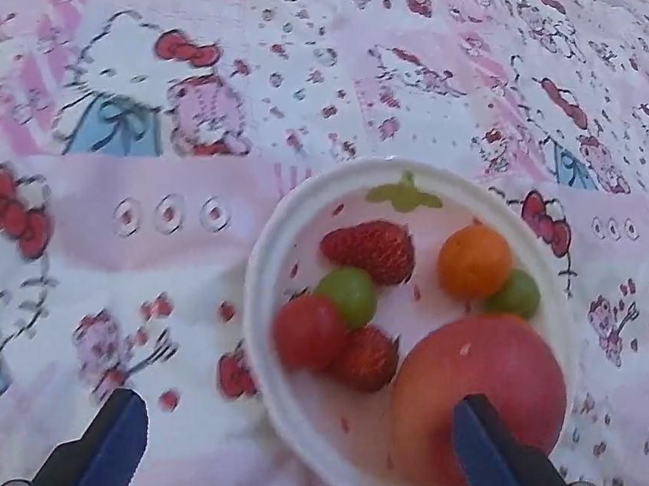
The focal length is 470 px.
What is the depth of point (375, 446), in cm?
21.7
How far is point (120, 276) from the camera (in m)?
0.217
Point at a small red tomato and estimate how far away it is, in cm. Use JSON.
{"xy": [309, 327], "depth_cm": 20.3}
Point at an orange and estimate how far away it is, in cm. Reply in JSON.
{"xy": [474, 259], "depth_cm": 24.0}
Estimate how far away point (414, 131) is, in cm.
29.1
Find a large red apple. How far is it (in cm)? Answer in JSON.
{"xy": [499, 358], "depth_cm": 17.2}
